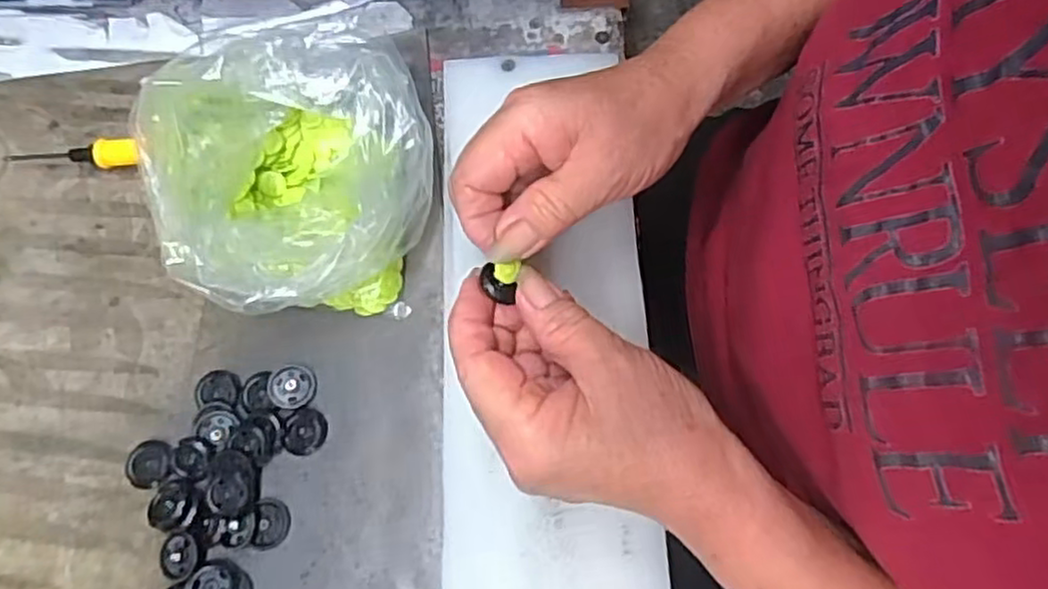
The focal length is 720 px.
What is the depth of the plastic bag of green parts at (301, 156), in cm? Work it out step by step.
Edges: (367, 0), (367, 315)
Physical size ~ 14.8 cm
Size in the image = 315 - 0 = 315 px
Depth = focal length * physical size / size in the image = 720 * 14.8 / 315 = 33.8 cm
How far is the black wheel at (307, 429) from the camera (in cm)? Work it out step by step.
Edges: (305, 407), (304, 456)
Physical size ~ 2.2 cm
Size in the image = sqrt((305 - 304)**2 + (456 - 407)**2) = 49 px
Depth = focal length * physical size / size in the image = 720 * 2.2 / 49 = 32.3 cm
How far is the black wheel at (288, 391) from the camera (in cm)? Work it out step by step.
Edges: (266, 388), (317, 388)
Physical size ~ 2.4 cm
Size in the image = 317 - 266 = 51 px
Depth = focal length * physical size / size in the image = 720 * 2.4 / 51 = 33.9 cm
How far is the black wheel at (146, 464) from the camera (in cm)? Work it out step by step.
Edges: (149, 439), (149, 490)
Physical size ~ 2.3 cm
Size in the image = 490 - 439 = 51 px
Depth = focal length * physical size / size in the image = 720 * 2.3 / 51 = 32.5 cm
